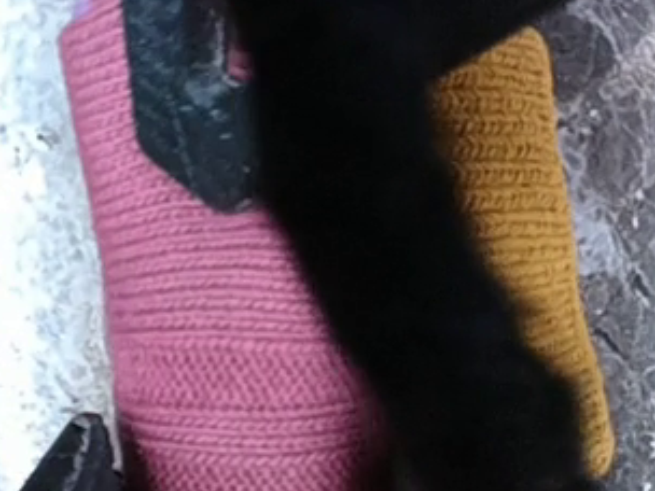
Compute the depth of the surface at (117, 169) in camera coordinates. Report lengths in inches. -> 3.5
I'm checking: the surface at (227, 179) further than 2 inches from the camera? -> Yes.
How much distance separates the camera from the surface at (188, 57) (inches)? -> 2.9
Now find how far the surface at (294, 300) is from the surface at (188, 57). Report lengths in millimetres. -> 30
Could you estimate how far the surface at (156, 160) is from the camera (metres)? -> 0.086
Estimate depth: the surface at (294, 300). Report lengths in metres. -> 0.085
